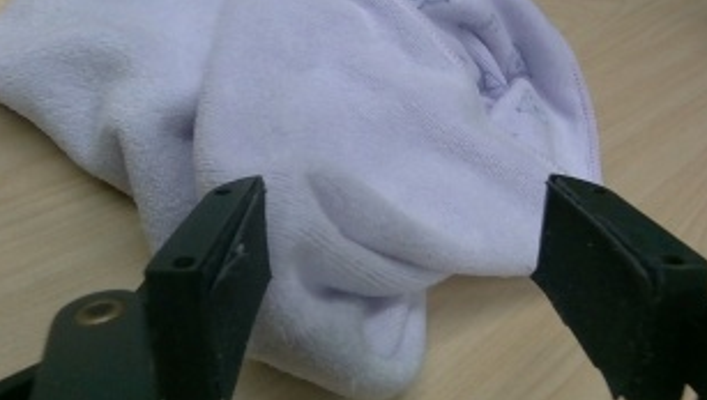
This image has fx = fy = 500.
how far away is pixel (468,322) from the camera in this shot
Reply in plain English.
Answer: That's 7.4 in.
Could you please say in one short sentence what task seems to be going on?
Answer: The gripper seems to be getting ready to grasp or handle a soft piece of fabric.
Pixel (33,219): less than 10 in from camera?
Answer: Yes
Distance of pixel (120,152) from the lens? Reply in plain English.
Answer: Approximately 6.6 in.
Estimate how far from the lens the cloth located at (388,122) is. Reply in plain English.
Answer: Close to 6.5 in.
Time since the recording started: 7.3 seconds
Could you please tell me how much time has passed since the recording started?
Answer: 7.3 seconds have passed since the recording started.
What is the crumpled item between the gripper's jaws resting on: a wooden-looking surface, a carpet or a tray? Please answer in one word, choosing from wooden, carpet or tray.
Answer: Wooden
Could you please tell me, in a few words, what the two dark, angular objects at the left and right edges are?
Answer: The gripper's jaws
